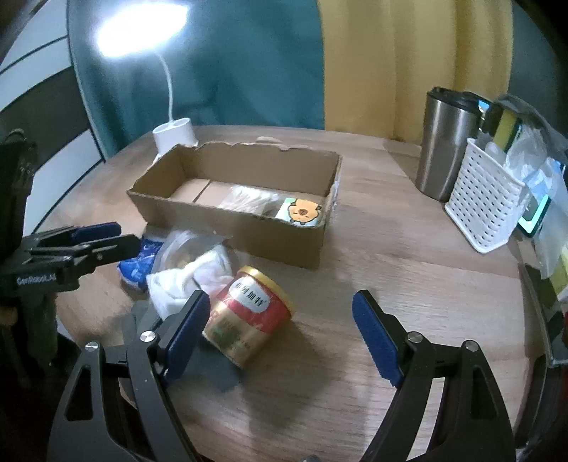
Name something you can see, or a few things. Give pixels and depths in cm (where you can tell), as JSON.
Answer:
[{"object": "cartoon animal", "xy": [302, 211], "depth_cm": 23.1}, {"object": "white perforated basket", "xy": [479, 206]}, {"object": "steel tumbler", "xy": [444, 156], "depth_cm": 22.9}]

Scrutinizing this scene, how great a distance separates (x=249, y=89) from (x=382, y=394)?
0.596 meters

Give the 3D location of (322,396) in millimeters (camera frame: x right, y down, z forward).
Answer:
(30, 129, 132)

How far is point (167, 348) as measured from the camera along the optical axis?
0.212 feet

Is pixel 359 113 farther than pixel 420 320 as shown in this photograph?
Yes

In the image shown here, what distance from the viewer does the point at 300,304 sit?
0.193 m

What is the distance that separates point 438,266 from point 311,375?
180mm

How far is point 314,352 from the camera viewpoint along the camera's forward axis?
16.0 cm

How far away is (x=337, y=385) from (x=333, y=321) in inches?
2.29

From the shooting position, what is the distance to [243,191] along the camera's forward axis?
264 mm

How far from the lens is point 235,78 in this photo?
42.8 centimetres

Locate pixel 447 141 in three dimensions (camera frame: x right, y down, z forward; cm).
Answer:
(21.8, -12.0, 21.1)

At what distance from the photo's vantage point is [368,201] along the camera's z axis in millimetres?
286

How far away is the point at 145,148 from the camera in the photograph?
50.6 centimetres

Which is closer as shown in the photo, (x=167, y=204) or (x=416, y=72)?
(x=167, y=204)

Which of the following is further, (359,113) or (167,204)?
(359,113)

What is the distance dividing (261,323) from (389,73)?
469mm

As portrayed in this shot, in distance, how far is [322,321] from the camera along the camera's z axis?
179 millimetres
